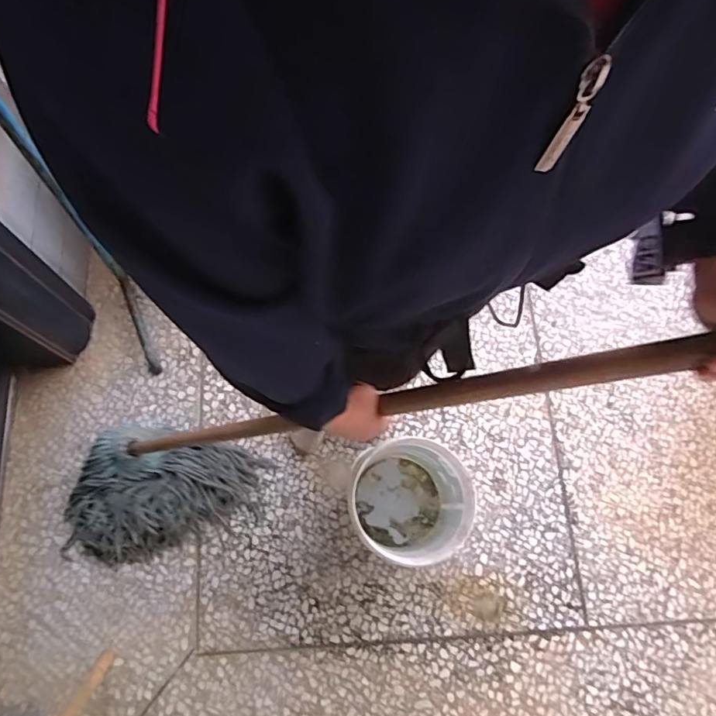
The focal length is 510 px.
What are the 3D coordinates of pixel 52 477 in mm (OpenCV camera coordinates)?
(-727, 283, 1156)

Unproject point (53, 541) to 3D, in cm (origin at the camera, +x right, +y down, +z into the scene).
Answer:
(-69.7, 41.8, 111.2)

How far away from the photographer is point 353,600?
1144 millimetres

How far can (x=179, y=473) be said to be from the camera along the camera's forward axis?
1.14 metres

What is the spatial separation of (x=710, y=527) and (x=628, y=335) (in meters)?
0.50

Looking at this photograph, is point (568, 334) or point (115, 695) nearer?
point (115, 695)

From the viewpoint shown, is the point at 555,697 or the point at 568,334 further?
the point at 568,334

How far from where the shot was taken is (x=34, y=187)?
106.0 cm

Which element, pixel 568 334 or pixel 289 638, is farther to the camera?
pixel 568 334

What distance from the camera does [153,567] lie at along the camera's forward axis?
44.14 inches

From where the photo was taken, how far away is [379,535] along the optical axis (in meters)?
1.18

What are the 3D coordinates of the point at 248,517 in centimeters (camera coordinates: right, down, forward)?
(-26.4, 37.7, 118.2)

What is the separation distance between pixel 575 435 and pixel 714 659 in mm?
550

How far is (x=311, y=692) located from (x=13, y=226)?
115.0 centimetres

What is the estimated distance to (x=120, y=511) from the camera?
1.08 metres

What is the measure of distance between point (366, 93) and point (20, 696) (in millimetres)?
1360

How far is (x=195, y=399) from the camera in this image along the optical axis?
124.9cm

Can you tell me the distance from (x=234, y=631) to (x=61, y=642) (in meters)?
0.37

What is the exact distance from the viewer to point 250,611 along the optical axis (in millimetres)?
1119

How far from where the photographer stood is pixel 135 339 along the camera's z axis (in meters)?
1.27

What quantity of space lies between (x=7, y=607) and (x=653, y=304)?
175.4 cm
